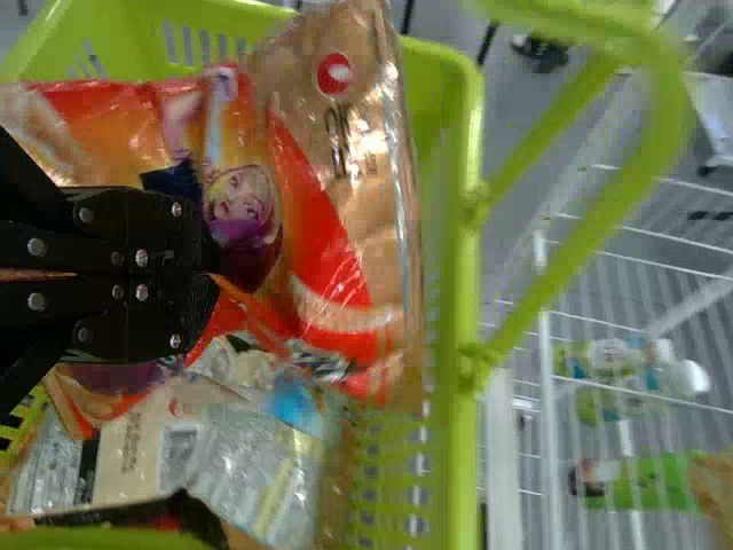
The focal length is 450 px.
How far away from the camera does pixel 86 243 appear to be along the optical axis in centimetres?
10.9

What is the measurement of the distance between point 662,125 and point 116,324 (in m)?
0.151

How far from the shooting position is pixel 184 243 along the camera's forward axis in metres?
0.144

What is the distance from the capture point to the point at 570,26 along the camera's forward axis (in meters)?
0.117

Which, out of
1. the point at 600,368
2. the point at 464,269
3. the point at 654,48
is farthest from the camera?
the point at 600,368

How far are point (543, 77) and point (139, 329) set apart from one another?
217.8 centimetres

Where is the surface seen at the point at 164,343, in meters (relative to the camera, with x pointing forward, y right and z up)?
(0.135, -0.062, -0.021)

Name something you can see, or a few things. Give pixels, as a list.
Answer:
- green basket (464,172)
- orange-red snack bag (344,252)

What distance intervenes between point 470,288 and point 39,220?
0.177 meters

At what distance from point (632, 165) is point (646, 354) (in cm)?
60.8

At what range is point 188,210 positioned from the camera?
0.475 ft

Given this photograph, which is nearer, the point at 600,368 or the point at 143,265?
the point at 143,265

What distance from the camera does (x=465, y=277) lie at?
22.9 centimetres

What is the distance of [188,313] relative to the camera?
0.145 metres

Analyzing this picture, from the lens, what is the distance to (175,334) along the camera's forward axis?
139mm

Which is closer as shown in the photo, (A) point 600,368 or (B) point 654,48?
(B) point 654,48

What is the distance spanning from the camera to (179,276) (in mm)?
141

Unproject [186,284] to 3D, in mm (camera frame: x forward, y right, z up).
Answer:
(144, -59, -4)
